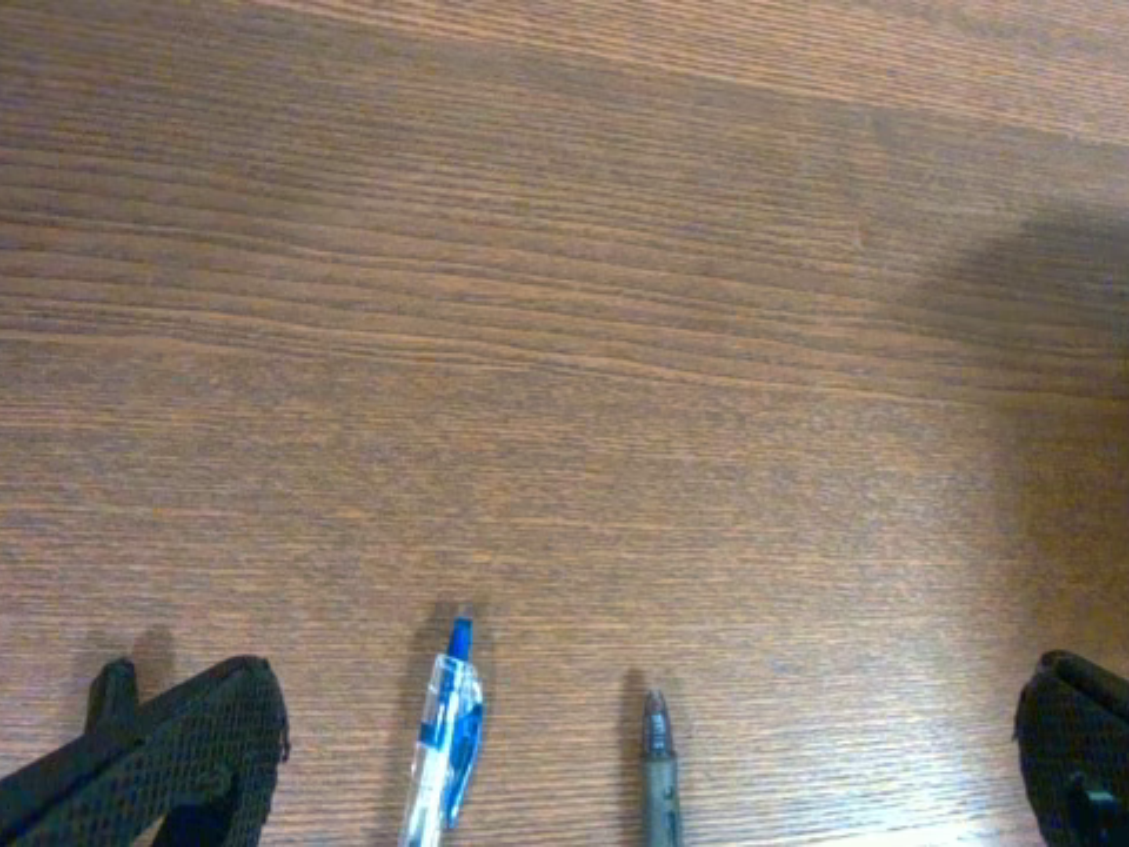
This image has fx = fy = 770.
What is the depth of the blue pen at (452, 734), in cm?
20.8
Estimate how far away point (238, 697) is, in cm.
8.6
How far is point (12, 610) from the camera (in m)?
0.193
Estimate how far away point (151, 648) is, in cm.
19.8
